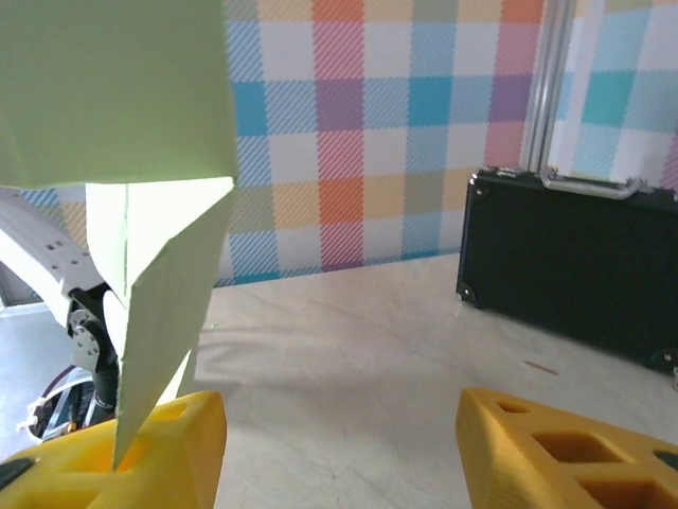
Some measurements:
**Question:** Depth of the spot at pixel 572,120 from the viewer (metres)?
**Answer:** 0.786

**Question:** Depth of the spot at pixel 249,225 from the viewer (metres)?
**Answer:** 0.770

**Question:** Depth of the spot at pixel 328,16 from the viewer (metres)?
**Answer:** 0.672

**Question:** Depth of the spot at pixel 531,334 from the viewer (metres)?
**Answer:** 0.587

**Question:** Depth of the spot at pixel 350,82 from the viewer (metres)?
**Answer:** 0.720

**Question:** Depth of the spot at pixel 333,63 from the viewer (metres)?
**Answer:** 0.701

